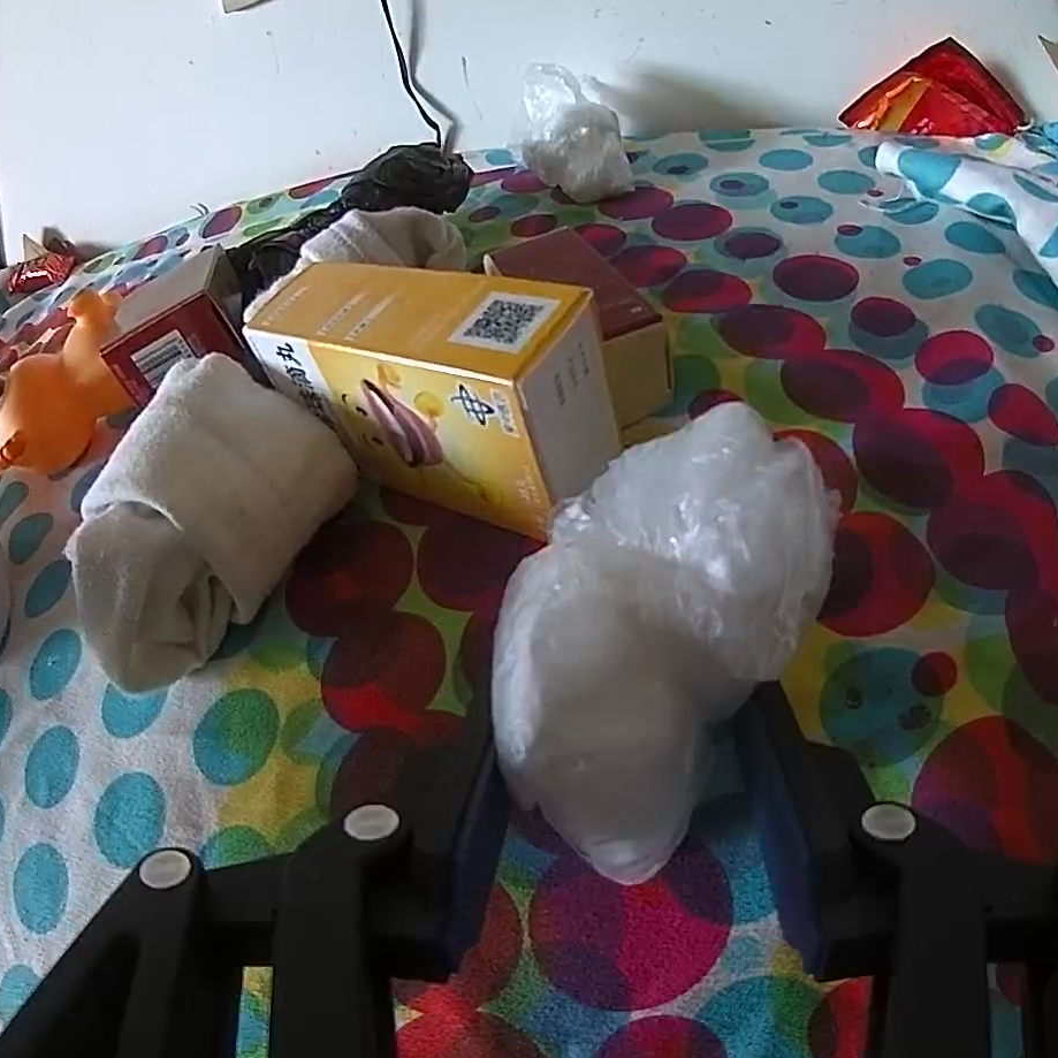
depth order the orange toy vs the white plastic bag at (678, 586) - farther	orange toy
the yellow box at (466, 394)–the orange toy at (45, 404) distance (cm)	18
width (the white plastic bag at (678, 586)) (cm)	4
